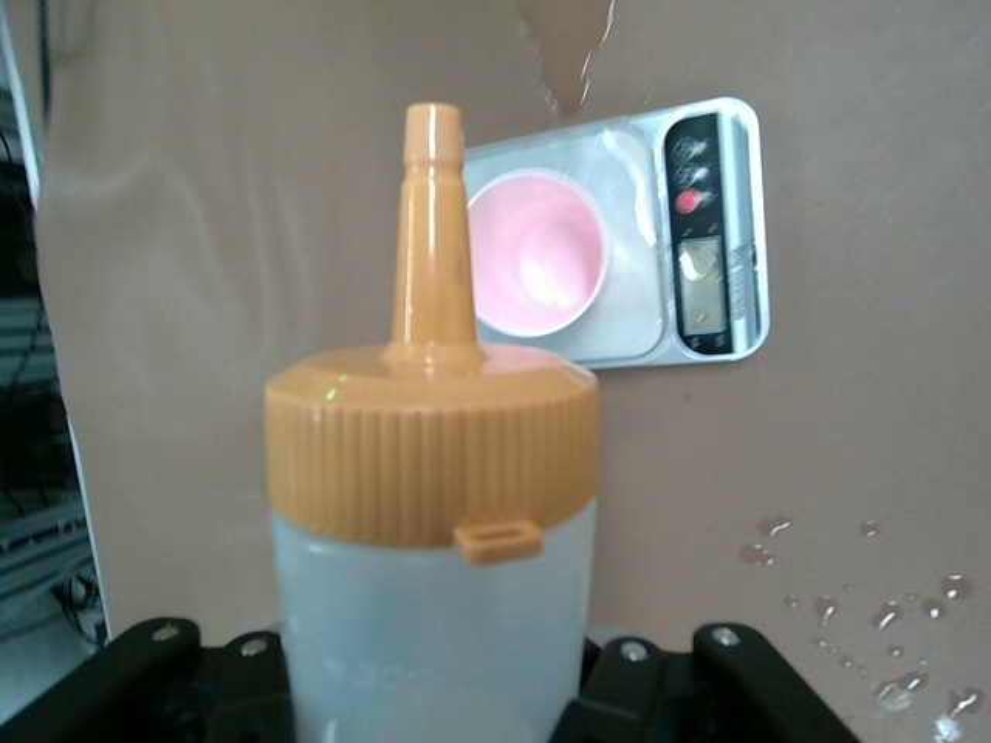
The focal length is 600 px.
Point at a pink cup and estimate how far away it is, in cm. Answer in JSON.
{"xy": [534, 223], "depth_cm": 34.7}
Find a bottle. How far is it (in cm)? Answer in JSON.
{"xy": [431, 455], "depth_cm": 6.7}
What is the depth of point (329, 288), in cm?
46.3
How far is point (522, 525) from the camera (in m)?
0.071
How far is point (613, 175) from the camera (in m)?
0.348
